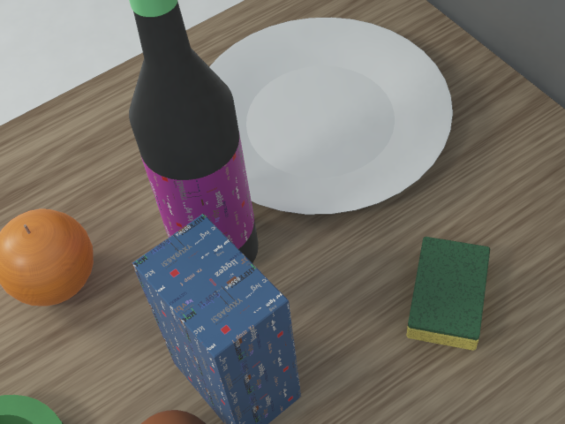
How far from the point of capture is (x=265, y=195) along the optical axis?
744 millimetres

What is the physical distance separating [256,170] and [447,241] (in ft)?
0.634

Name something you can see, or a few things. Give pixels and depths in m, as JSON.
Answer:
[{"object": "plate", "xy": [334, 113], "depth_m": 0.814}, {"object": "box", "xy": [222, 323], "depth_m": 0.513}]

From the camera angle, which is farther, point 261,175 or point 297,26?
point 297,26

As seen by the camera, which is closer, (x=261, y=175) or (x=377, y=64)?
(x=261, y=175)

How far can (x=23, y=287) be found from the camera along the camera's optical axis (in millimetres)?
664

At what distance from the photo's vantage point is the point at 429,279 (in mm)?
674

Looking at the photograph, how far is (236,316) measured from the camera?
20.30 inches

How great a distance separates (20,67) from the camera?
1.847 meters

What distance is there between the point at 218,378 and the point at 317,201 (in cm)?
24.7

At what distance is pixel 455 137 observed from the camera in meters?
0.791

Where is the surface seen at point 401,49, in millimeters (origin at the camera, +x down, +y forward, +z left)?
(-167, 839, -122)

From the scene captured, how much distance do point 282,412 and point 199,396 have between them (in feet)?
0.224

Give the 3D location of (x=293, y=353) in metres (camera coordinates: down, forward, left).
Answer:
(0.101, 0.582, -0.008)

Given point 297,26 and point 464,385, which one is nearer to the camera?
point 464,385

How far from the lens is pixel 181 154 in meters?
0.569

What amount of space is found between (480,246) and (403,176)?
0.102 meters

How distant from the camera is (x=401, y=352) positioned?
66.6 centimetres
